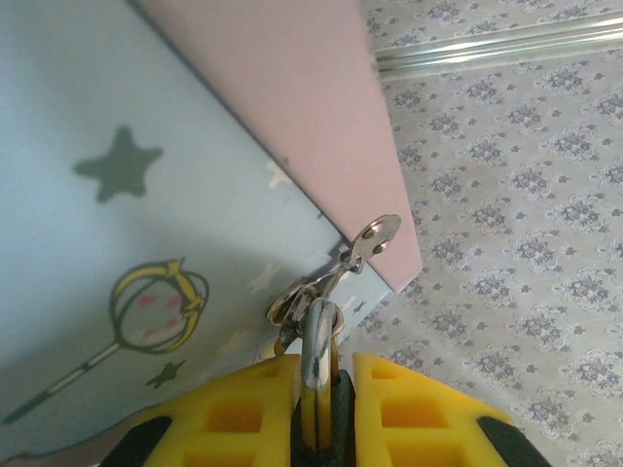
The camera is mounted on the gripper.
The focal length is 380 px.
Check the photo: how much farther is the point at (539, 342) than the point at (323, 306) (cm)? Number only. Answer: 47.2
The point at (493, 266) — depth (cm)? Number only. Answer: 59.6
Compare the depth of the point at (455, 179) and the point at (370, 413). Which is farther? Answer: point at (455, 179)
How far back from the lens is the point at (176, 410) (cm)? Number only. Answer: 6.6
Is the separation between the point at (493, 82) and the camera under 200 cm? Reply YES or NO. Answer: YES.
